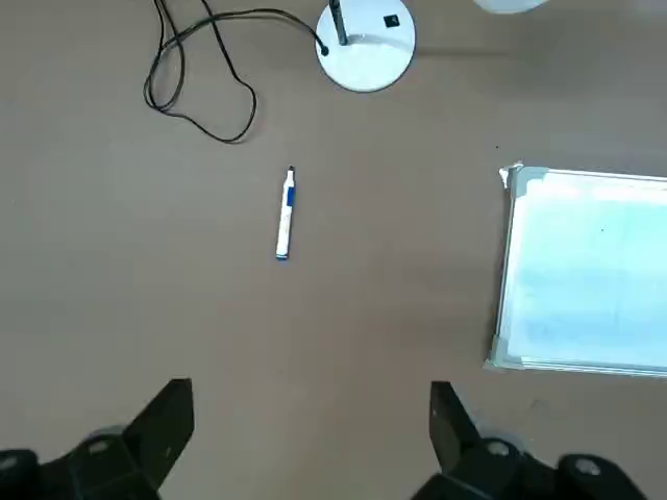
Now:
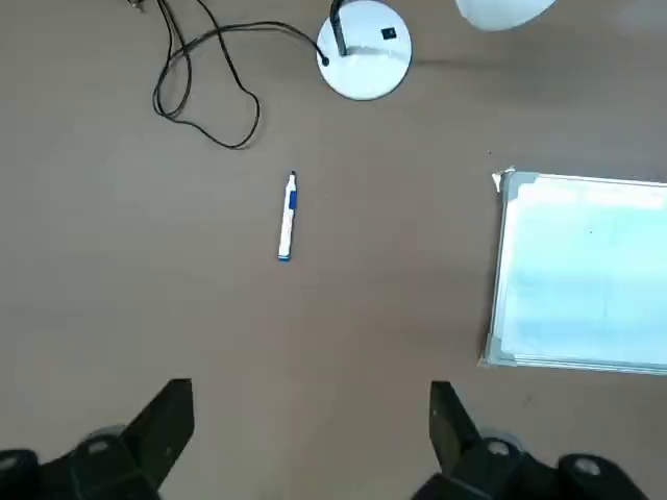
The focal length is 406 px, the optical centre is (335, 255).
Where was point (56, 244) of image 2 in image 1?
[45, 243]
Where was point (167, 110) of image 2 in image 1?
[159, 103]
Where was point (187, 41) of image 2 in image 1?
[179, 29]
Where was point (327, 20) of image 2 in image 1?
[327, 7]
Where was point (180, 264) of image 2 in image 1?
[174, 263]
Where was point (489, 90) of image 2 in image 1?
[496, 81]
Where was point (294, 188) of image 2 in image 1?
[292, 183]
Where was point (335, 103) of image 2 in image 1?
[335, 95]
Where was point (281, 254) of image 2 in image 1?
[279, 253]
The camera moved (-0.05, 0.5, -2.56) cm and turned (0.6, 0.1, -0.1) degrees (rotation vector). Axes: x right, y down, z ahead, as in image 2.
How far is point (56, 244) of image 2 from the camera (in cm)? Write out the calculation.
Same point in image 1: (45, 243)
Lens distortion: small
Without the rotation = (45, 243) rotated by (-0.6, -0.1, 0.1) degrees = (44, 247)
Disparity in x = 44 - 56 = -12 px
Pixels from centre = 44 - 335 = -291 px
Depth = (focal length · move right - pixels from centre · move ahead) / disparity = (406 · (-0.05) - (-291) · (-2.56)) / (-12) = (-20.3 - 744.96) / (-12) = -765.26 / (-12) = 63.8 cm
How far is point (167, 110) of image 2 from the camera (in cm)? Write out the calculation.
Same point in image 1: (159, 103)
Lens distortion: small
Without the rotation = (159, 103) rotated by (-0.6, -0.1, 0.1) degrees = (159, 107)
Disparity in x = 159 - 167 = -8 px, too small to triangulate
Depth by eye ≈ 60.8 cm
